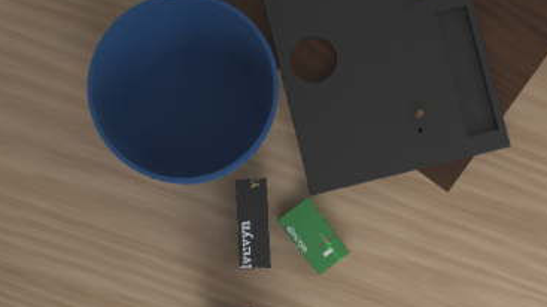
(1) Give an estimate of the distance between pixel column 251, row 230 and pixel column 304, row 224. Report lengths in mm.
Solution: 66
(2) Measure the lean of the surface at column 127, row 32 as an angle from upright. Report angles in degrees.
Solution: 4
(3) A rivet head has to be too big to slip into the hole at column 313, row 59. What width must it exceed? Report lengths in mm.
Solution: 47
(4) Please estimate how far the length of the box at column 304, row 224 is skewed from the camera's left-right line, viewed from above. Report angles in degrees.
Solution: 53
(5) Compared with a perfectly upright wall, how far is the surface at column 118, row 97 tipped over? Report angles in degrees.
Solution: 22
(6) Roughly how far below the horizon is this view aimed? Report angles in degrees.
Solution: 83
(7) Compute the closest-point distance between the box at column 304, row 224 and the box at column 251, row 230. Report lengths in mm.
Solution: 9
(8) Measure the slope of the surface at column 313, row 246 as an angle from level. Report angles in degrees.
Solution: 0
